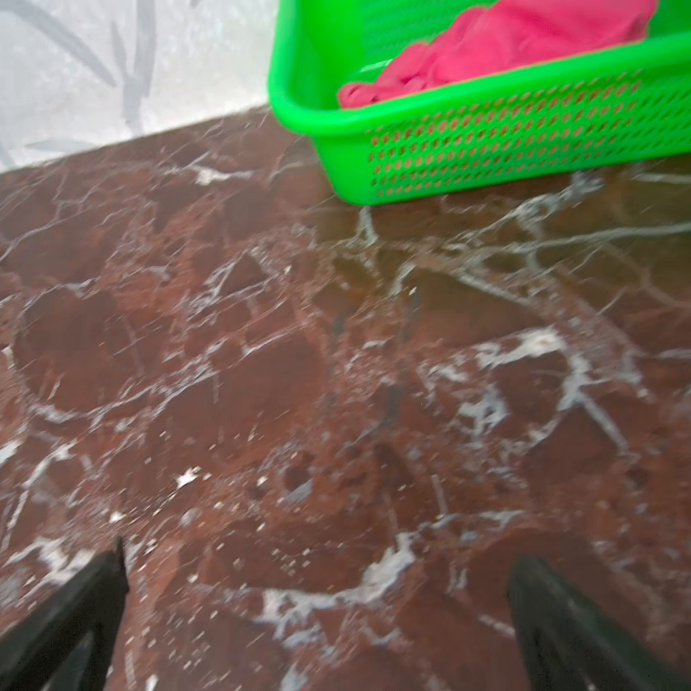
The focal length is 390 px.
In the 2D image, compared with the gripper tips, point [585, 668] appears lower.
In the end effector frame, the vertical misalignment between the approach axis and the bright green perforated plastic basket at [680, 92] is 110 mm up.
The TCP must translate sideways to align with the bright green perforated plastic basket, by 224 mm right.
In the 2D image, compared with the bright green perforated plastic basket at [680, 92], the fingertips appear lower.
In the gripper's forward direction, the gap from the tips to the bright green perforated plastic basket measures 207 mm.
